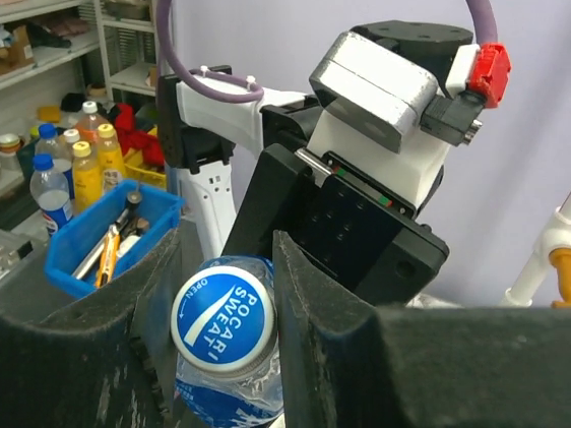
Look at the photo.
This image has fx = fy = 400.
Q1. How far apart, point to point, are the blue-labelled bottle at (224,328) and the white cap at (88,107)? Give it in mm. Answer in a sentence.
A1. The white cap at (88,107) lies at a distance from the blue-labelled bottle at (224,328) of about 927 millimeters.

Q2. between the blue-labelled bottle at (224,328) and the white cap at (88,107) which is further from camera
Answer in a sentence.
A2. Comparing how far the blue-labelled bottle at (224,328) and the white cap at (88,107) are from the camera, the farther is the white cap.

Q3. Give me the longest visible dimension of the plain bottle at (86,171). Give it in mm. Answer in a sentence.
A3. Tip to tip, the plain bottle at (86,171) measures about 130 millimeters.

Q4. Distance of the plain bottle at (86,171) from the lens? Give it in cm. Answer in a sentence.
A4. The estimated depth of the plain bottle at (86,171) from the camera is 76 centimeters.

